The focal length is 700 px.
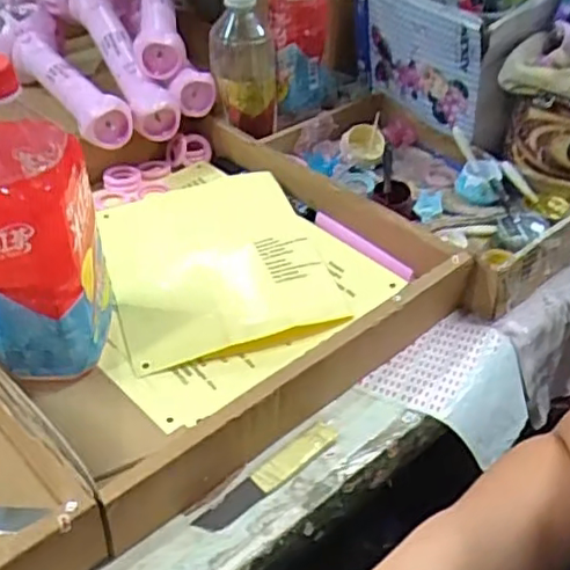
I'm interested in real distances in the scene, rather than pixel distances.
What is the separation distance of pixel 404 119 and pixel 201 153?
0.782ft

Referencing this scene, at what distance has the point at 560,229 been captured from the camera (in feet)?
2.00

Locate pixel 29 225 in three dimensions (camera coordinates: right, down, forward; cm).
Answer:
(-14.9, -3.5, 41.1)

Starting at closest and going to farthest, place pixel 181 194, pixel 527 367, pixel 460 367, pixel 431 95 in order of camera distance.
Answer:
pixel 460 367, pixel 527 367, pixel 181 194, pixel 431 95

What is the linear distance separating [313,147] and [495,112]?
19.9 cm

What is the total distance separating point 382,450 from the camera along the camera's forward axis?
481 millimetres

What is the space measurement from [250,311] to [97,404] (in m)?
0.14

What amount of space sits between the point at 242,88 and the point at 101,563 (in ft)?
1.57

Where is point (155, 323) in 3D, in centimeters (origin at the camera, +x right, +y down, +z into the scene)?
(-10.2, 3.1, 55.2)

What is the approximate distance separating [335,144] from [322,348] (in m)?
0.36

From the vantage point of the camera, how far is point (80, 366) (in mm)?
498

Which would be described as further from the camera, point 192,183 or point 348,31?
point 348,31

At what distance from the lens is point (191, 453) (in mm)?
409

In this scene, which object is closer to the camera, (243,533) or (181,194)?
(243,533)

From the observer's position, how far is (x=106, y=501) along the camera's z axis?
14.80 inches

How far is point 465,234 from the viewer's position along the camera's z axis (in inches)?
26.32

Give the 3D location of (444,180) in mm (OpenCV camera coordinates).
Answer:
(173, -114, 757)

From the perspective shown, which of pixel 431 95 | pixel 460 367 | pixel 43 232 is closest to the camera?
pixel 43 232

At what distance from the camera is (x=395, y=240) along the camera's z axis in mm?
604

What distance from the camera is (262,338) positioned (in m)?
0.53

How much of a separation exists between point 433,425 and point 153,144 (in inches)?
15.88

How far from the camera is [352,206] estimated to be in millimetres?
628

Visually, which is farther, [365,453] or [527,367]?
[527,367]
